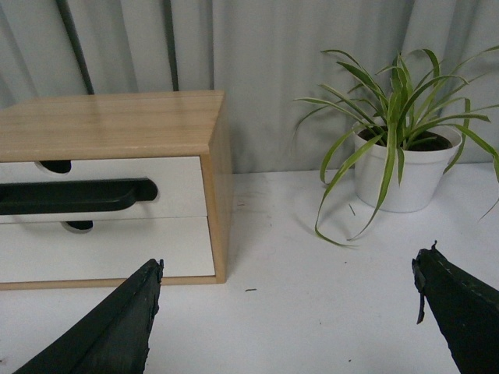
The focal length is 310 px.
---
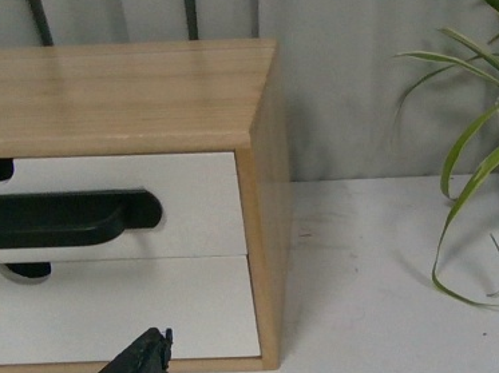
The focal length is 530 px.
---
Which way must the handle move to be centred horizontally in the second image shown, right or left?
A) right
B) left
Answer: A
